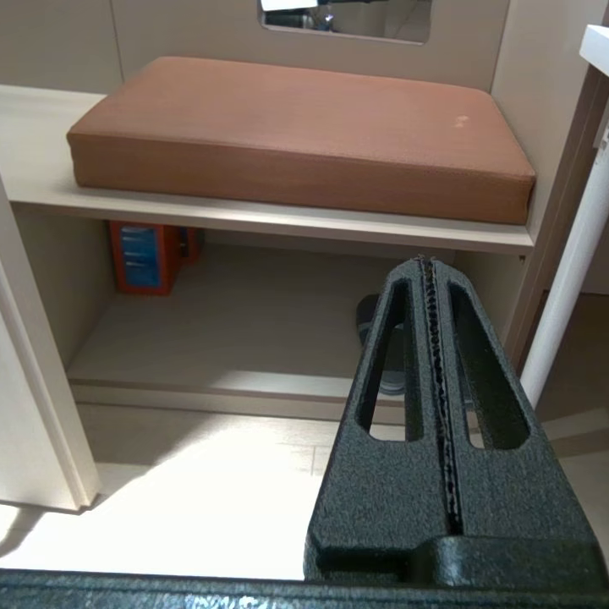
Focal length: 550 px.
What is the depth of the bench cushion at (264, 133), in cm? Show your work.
Real size ≈ 66.0 cm
Opposite edges: (83, 117), (524, 156)
Size in pixels = √((524 − 83)² + (156 − 117)²) = 443 px
Distance = focal length × real size ÷ size in pixels = 550 × 66.0 ÷ 443 = 81.9 cm
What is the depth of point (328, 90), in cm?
100.7
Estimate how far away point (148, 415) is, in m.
1.01
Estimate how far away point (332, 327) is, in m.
1.16
